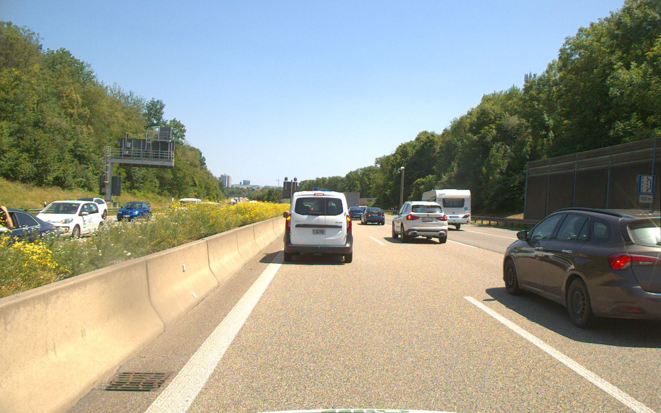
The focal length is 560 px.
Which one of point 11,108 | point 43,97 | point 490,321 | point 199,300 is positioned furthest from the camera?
point 43,97

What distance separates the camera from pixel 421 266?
13.9m

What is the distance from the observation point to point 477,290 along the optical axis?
1006 cm

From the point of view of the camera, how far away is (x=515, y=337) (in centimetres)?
645

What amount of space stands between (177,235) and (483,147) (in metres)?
71.4

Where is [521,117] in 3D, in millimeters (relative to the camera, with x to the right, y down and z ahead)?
(22295, -9822, 66855)

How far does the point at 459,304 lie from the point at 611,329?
2.51 metres

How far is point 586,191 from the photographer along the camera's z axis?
32.8 metres

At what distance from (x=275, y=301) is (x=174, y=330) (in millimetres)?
2310

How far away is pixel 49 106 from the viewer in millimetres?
73017

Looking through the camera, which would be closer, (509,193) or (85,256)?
(85,256)

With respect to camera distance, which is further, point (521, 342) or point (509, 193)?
point (509, 193)

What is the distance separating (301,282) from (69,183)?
67.2 m

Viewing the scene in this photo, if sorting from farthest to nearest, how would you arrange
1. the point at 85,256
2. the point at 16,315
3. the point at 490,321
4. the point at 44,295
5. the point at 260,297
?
the point at 260,297, the point at 490,321, the point at 85,256, the point at 44,295, the point at 16,315

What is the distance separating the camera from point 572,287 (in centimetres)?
737

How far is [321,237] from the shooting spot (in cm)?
1358

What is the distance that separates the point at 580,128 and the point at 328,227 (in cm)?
3834

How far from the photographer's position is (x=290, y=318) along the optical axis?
7369mm

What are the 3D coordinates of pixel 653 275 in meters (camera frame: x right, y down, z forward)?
(3.40, 0.74, 5.95)

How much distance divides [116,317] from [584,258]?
560 cm

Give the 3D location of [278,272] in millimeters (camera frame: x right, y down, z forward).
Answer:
(-1262, 1459, 12228)

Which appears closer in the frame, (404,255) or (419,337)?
(419,337)

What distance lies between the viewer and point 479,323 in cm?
725
